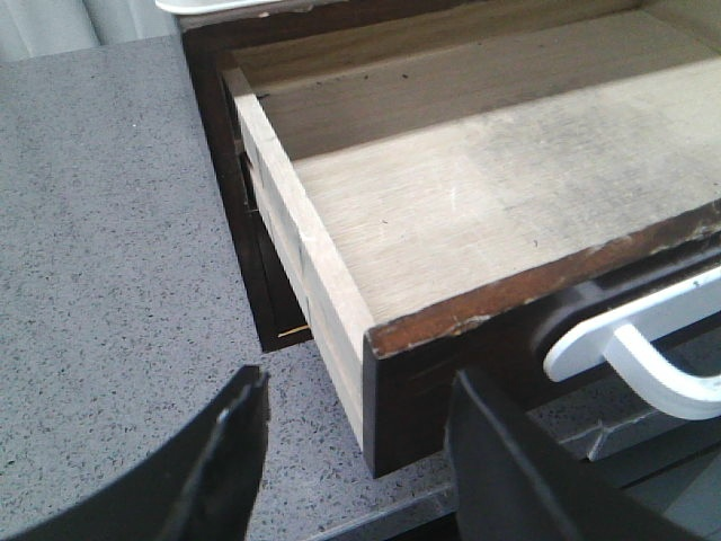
**From the camera's point of view, which way should the gripper move to reach the white curved hook-shaped handle at (x=616, y=337), left or right?**
right

**Would you agree or disagree that, from the camera's view, the white curved hook-shaped handle at (x=616, y=337) is not on the gripper's left?**
agree

